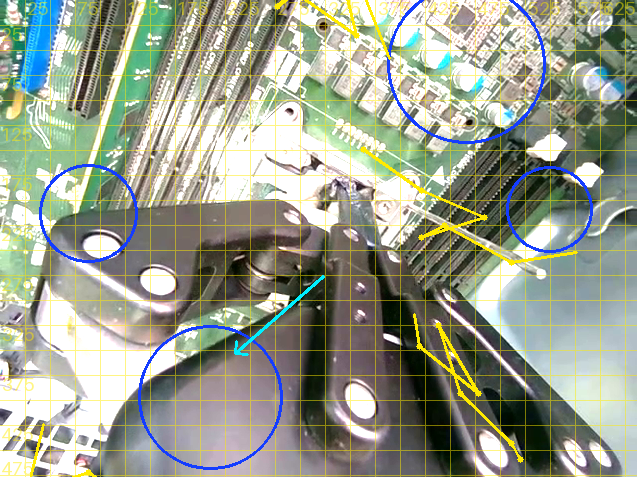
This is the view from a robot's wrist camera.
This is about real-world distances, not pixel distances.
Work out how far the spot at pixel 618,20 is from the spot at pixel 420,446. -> 157 mm.
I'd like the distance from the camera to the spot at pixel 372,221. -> 148 mm.
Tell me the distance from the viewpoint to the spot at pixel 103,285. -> 66 mm.
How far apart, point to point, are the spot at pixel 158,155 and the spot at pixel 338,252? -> 90 mm.
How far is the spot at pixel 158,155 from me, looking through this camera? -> 156 mm.
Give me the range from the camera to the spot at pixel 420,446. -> 71 mm.
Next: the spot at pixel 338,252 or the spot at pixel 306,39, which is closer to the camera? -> The spot at pixel 338,252.
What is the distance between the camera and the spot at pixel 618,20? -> 136 mm.
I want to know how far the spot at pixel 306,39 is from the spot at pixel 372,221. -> 70 mm.
